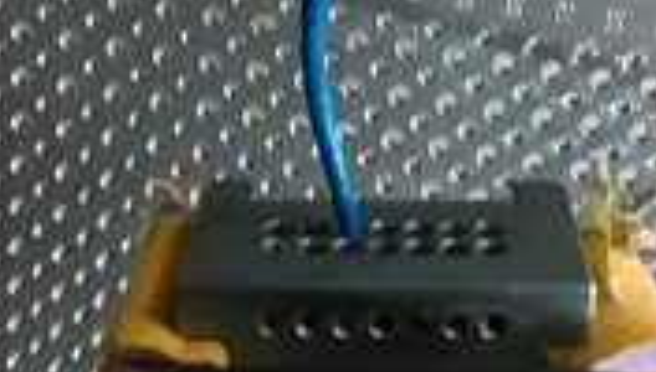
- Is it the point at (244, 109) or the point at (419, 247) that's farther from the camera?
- The point at (244, 109).
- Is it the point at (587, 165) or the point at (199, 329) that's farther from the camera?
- The point at (587, 165).
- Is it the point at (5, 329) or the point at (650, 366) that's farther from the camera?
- The point at (5, 329).
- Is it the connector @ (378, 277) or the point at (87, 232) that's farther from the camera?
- The point at (87, 232).
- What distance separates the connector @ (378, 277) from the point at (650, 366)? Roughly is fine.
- 3 cm.
